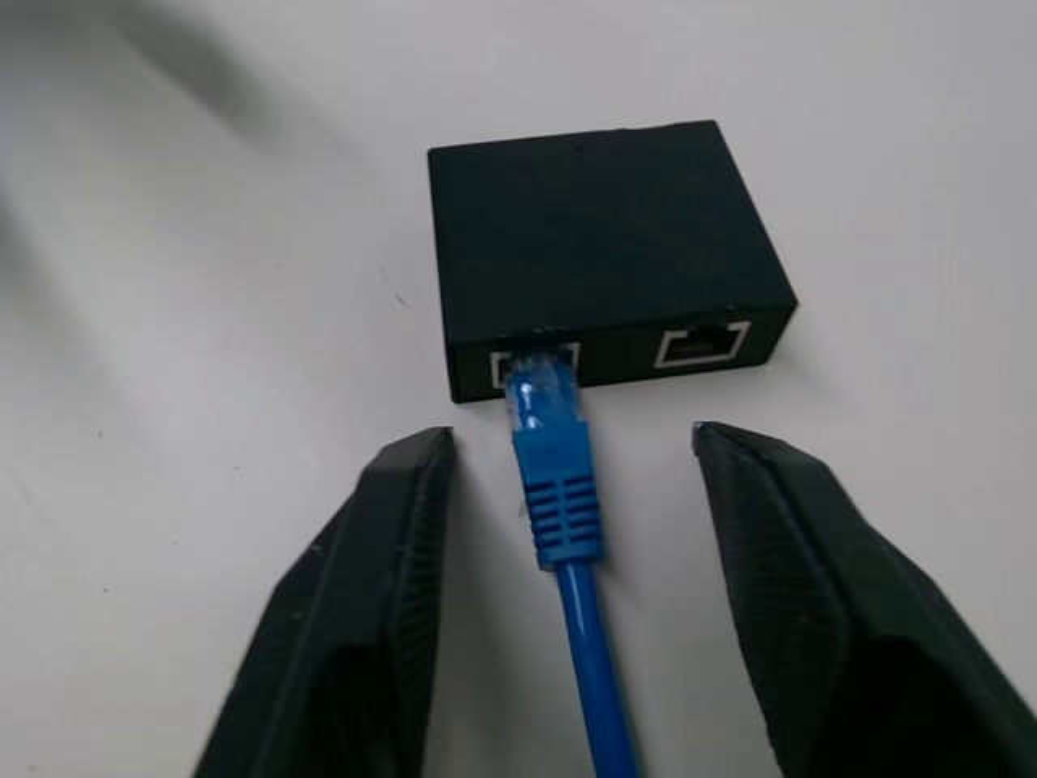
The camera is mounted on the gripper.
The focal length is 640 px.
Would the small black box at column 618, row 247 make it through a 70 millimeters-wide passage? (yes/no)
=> Yes.
